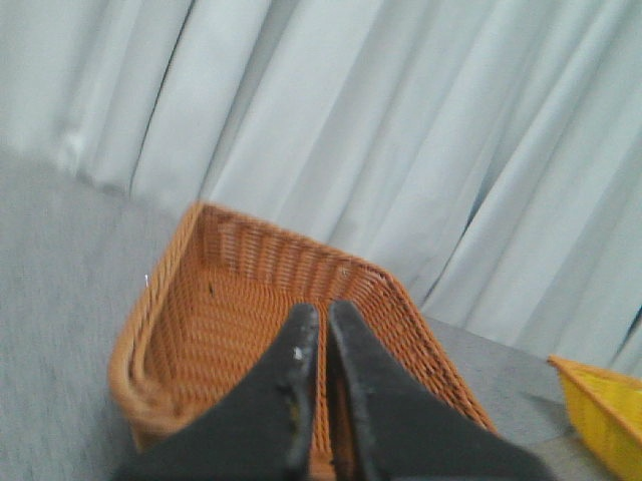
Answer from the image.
Need to know if the spot at pixel <237, 334> is further from the camera than the spot at pixel <465, 22>. Return a boolean.
Answer: false
Need to know if the spot at pixel <128, 271> is further from the camera than the spot at pixel <330, 142>. Return a boolean.
Answer: false
Need to know if the spot at pixel <545, 311> is further from the camera than the spot at pixel <556, 402>. Return a boolean.
Answer: true
